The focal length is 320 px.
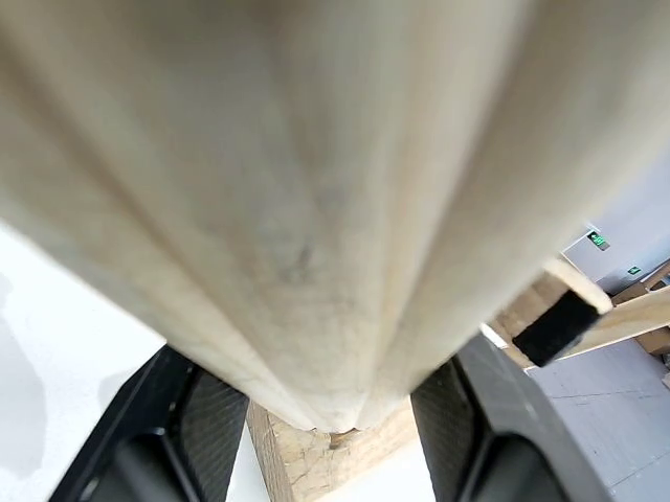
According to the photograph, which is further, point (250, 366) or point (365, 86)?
point (250, 366)

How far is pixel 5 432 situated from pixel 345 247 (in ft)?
0.549

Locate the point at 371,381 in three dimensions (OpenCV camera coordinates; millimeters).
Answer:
(9, 24, 70)

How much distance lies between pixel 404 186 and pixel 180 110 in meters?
0.025

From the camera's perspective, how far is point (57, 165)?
0.034 m

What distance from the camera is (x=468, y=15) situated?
0.028m

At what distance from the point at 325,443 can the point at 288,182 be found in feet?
0.471

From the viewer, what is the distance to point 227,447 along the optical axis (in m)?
0.075

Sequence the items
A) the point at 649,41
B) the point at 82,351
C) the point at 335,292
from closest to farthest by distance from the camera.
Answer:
the point at 649,41 → the point at 335,292 → the point at 82,351

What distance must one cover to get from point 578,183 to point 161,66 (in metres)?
0.045

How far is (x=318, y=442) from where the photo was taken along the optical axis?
146 mm

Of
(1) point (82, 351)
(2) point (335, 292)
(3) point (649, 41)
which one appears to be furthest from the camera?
(1) point (82, 351)

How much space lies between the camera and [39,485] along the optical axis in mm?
117

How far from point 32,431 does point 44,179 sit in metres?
0.149

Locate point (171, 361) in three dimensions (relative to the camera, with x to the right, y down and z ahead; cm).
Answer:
(-3.2, 1.8, 6.4)

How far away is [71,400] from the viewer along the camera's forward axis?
0.460 ft

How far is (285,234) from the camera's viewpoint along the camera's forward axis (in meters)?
0.041

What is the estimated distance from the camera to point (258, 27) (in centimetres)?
2.7

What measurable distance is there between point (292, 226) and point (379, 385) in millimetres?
48

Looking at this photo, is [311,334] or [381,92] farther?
[311,334]

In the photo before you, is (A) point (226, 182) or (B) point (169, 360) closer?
(A) point (226, 182)

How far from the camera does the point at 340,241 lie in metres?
0.042

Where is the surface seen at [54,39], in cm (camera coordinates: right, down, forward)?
(-2.5, -2.1, 2.8)
